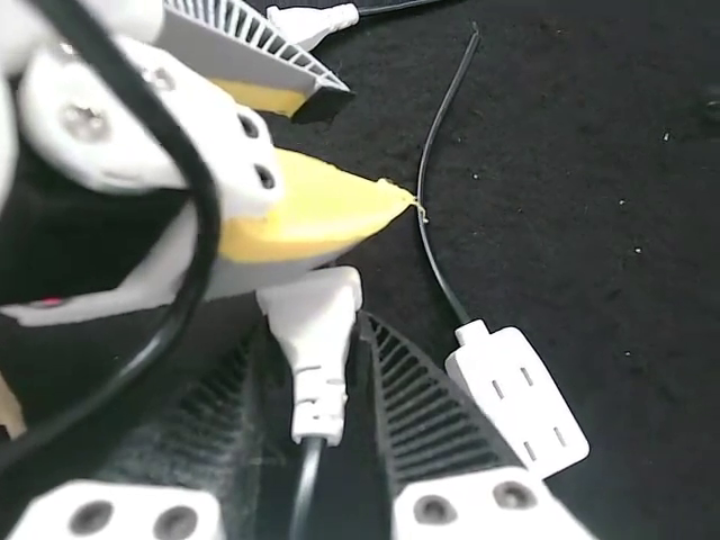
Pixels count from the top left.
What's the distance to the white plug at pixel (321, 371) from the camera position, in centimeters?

~11.6 centimetres.

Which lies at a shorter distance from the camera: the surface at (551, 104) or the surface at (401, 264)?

The surface at (401, 264).

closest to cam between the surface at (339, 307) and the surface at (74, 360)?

The surface at (339, 307).

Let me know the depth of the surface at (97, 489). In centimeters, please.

~7.4 centimetres.

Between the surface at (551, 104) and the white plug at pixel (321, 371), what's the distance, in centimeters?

~18.6 centimetres.

